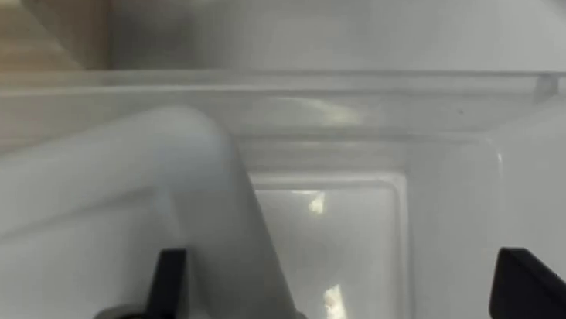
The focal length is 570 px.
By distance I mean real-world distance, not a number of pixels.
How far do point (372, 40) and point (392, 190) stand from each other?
7.6cm

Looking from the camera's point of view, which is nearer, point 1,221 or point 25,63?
point 1,221

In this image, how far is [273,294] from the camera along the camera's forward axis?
160 millimetres

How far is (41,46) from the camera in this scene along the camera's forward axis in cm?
17.0

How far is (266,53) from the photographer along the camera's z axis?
28.7 centimetres

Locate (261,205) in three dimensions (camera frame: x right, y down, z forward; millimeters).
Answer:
(-11, 23, 283)

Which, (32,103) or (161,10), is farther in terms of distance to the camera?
(161,10)

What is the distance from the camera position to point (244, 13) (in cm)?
28.7

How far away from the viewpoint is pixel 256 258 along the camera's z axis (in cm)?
15.9

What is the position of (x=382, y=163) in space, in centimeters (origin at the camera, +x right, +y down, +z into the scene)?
(4.9, 0.3, 29.1)

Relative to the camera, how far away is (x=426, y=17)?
0.981 feet

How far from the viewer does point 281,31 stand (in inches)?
11.36

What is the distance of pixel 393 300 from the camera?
0.949ft

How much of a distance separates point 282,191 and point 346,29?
87mm

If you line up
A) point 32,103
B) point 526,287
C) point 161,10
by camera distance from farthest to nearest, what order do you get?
point 161,10
point 32,103
point 526,287

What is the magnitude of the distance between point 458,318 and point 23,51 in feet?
0.78

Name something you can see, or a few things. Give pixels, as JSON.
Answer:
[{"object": "box", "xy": [556, 181]}]

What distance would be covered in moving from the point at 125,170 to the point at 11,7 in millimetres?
49
